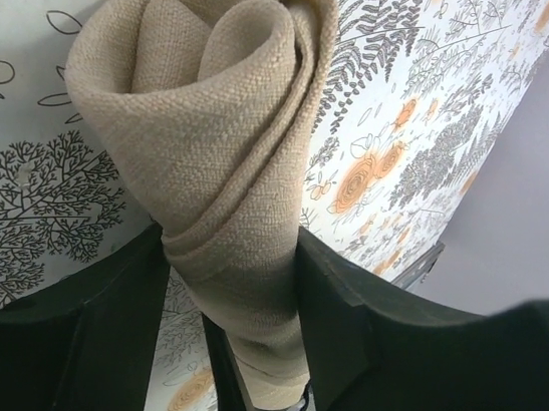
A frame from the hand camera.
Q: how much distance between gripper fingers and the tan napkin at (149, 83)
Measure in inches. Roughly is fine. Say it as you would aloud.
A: three inches
